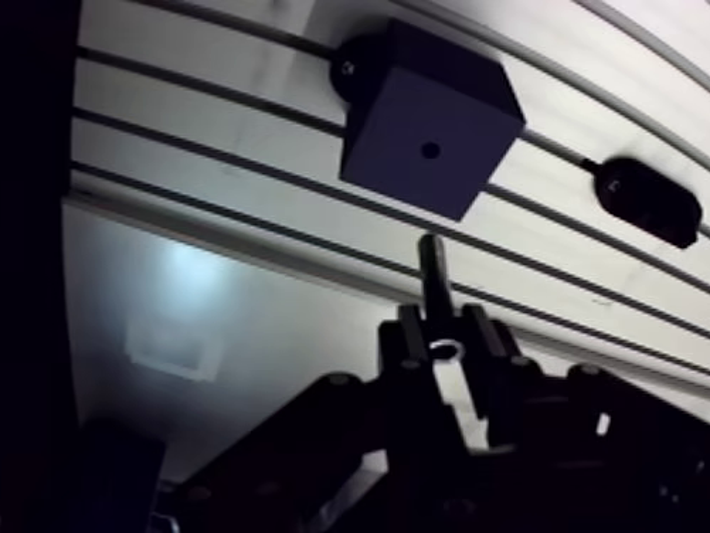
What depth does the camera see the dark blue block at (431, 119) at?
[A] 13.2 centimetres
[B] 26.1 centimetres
[B]
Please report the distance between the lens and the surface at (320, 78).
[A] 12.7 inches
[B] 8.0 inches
[A]
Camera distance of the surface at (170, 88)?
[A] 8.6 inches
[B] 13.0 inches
[B]
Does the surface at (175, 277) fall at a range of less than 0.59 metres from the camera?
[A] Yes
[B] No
[A]
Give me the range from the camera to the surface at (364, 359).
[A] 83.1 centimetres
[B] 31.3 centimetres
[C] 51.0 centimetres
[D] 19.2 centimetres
[C]
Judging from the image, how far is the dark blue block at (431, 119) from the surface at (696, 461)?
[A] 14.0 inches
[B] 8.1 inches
[B]
